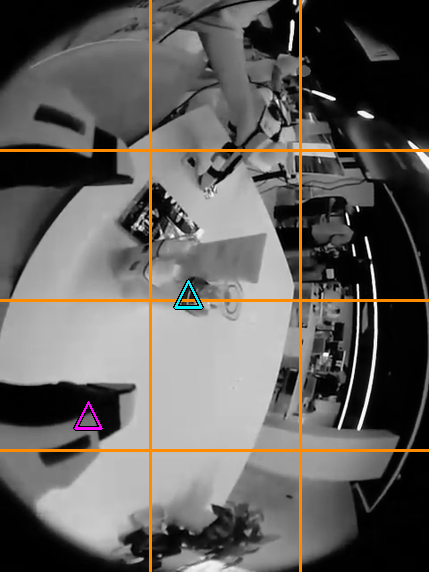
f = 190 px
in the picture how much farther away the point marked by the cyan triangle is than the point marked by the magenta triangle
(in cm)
13.3 centimetres

